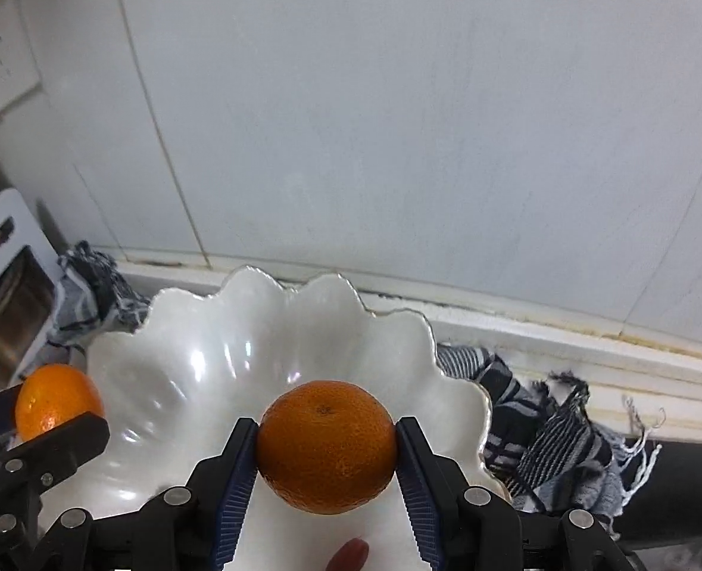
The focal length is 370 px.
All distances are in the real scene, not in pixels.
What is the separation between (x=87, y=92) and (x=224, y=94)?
11.7 centimetres

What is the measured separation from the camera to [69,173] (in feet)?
0.806

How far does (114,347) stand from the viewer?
0.713 feet

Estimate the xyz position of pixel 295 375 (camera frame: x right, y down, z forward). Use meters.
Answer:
(-0.039, 0.063, 0.252)

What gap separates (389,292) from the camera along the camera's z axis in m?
0.268

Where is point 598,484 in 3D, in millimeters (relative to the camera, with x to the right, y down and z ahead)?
(156, 115, 163)

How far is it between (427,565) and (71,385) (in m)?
0.196

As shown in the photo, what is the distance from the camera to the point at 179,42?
6.20 inches

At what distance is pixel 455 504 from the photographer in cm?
7.0

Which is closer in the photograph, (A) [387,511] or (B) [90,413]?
(B) [90,413]

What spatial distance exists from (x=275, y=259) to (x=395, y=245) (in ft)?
0.308

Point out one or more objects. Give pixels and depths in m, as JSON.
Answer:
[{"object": "red date", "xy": [346, 562], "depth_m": 0.162}]

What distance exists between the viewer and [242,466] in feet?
0.288

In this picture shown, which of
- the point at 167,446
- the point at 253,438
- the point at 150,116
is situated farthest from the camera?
the point at 167,446

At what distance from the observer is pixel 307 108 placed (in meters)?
0.181

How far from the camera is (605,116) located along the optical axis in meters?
0.136

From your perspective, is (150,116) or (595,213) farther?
(150,116)

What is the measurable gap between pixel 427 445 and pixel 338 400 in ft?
0.101
